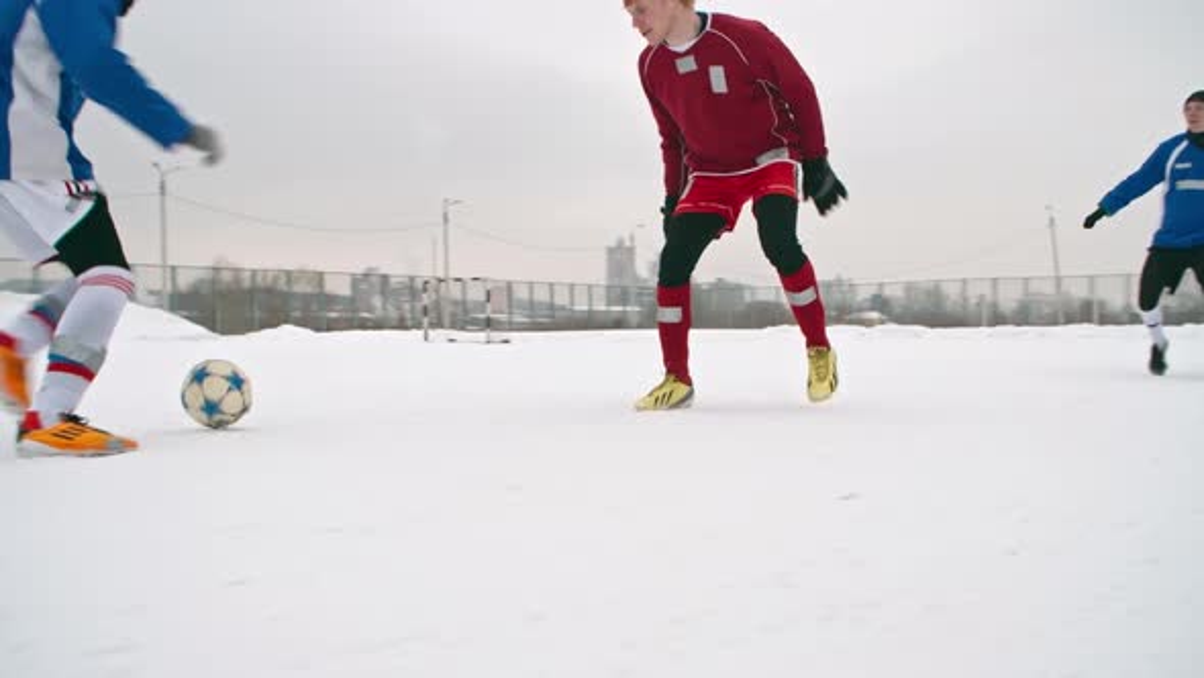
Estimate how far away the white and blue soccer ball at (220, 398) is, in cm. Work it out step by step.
Endpoints: (180, 393), (252, 393)
Real span ~ 28.7 cm
Apparent span = 252 - 180 = 72 px
Focal length ~ 820 px
Distance = focal length * real span / apparent span = 820 * 28.7 / 72 = 326.9 cm
